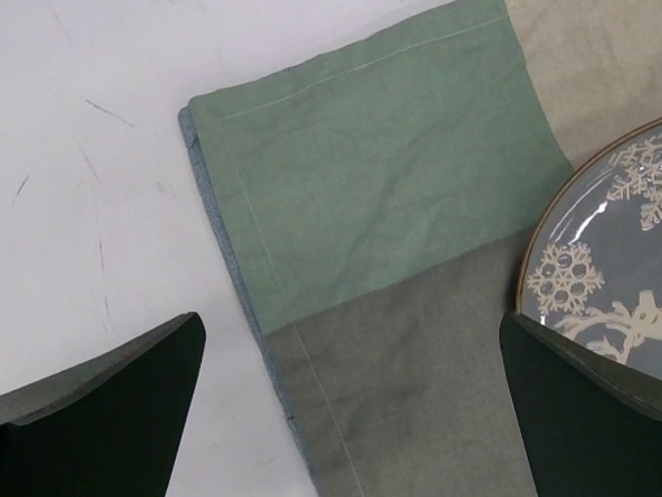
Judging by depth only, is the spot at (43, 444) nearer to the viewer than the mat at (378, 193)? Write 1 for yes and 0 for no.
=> 1
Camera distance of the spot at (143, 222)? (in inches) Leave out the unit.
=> 13.2
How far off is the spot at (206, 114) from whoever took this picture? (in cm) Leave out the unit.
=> 33.3
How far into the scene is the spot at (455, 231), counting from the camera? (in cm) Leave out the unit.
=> 30.4
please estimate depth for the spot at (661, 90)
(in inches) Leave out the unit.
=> 12.1
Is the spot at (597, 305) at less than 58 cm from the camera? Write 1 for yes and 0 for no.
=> 1
